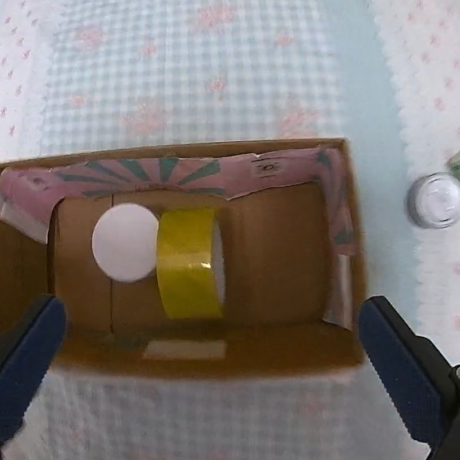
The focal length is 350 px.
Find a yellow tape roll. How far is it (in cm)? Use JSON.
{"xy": [191, 261], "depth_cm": 24.5}
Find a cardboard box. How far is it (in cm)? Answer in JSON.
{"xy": [285, 269], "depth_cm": 30.8}
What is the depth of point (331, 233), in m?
0.294
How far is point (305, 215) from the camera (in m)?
0.315
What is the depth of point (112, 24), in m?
0.400
